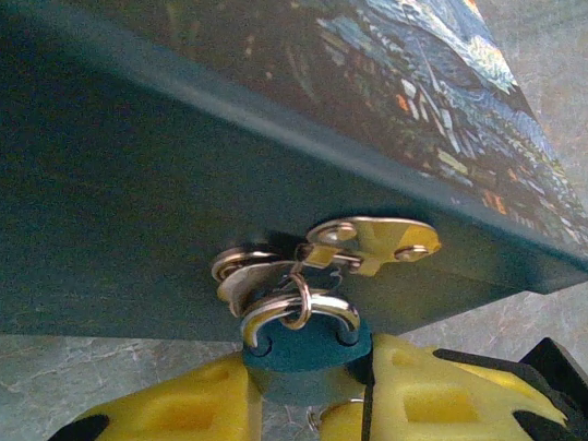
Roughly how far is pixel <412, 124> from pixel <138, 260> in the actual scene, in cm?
4.9 cm
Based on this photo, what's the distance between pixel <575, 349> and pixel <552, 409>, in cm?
39.2 cm
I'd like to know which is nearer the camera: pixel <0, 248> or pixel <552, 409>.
pixel <0, 248>
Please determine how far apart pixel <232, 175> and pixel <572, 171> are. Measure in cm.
50.3 cm
